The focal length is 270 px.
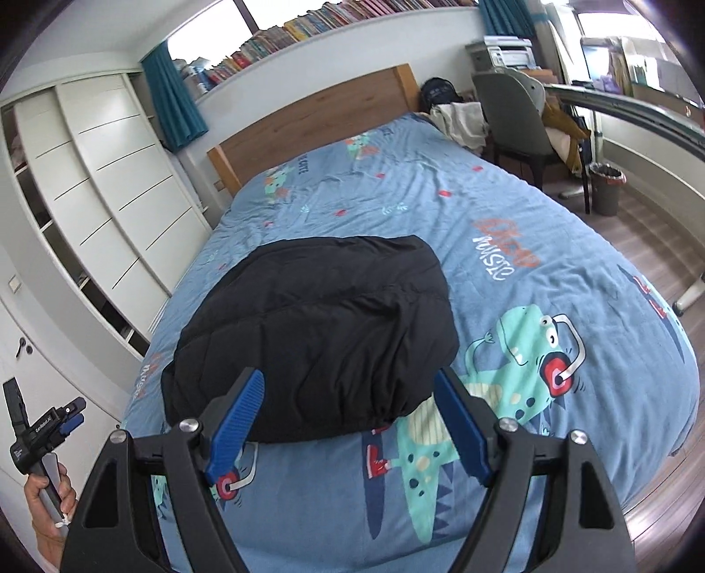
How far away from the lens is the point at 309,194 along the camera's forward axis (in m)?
1.251

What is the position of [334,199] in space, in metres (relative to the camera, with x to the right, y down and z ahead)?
(-0.058, -0.389, 1.041)

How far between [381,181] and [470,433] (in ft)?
3.490

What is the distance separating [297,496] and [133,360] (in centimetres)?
120.9

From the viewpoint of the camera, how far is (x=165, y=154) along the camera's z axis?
146.0 centimetres

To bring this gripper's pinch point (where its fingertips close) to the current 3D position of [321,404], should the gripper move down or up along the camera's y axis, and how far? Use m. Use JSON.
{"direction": "down", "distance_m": 0.098}

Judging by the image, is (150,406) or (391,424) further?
(150,406)

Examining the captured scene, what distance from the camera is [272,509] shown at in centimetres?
31.5

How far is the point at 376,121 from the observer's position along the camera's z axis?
1.550 meters

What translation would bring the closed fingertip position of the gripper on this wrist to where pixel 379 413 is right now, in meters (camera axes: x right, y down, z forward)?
(0.034, 0.099, 0.166)

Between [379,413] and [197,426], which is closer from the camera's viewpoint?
[197,426]

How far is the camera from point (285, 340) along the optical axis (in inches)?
13.95

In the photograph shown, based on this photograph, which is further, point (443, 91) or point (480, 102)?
point (443, 91)

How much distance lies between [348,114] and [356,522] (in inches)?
77.84

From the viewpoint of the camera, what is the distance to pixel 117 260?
1.040 m

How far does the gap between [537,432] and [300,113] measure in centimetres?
199.3

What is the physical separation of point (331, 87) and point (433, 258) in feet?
5.450

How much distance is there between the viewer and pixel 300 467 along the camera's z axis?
0.353 meters

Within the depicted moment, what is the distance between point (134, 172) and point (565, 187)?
282.5cm

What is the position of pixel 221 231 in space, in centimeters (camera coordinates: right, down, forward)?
(-74.3, -38.2, 143.2)

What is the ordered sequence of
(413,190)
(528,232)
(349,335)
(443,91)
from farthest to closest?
(443,91)
(413,190)
(528,232)
(349,335)

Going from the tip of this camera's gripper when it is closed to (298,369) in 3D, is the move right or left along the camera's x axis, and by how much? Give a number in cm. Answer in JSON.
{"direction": "left", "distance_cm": 6.5}

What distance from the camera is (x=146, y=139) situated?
125.2cm

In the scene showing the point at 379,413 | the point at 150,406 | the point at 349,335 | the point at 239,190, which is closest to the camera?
the point at 379,413

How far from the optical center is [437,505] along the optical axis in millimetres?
249

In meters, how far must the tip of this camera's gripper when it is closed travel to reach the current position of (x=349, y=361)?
0.198

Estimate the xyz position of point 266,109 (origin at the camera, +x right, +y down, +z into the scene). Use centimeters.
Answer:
(-58.5, -132.3, 152.1)
